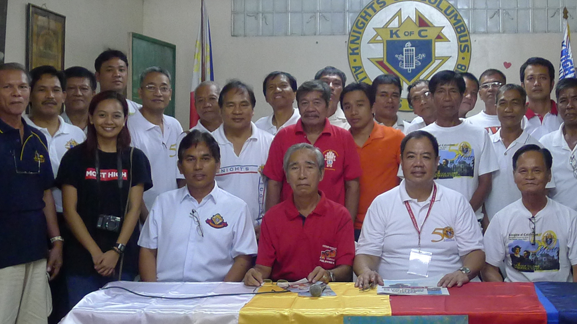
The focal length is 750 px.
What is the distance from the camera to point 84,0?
7064 mm

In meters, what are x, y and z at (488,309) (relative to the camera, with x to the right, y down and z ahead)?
(0.74, 0.54, 2.76)

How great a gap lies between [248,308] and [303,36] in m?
6.01

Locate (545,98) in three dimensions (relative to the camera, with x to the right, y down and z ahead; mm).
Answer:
(1654, -404, 4695)

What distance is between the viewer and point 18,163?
12.3 ft

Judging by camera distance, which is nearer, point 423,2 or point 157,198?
point 157,198

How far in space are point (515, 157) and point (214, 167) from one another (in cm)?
141

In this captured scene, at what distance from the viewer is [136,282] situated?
338cm

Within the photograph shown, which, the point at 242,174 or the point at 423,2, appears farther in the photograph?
the point at 423,2

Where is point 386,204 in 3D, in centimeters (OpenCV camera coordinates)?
(46, 19, 350)

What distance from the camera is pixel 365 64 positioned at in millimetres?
8398

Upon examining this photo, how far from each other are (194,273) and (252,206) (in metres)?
0.86

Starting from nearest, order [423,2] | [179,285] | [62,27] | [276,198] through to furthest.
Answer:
1. [179,285]
2. [276,198]
3. [62,27]
4. [423,2]

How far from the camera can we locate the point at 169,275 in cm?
358

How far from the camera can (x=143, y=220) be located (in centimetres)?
418

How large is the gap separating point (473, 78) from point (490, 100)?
93 centimetres

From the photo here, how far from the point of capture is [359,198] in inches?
162

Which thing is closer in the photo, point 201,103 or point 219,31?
point 201,103

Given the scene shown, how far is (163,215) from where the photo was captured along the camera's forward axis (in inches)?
143

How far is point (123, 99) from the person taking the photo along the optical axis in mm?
3933

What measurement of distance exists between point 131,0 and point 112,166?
16.4 feet

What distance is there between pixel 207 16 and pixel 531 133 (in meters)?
4.90

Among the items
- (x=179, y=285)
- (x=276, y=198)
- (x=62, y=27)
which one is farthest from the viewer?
(x=62, y=27)
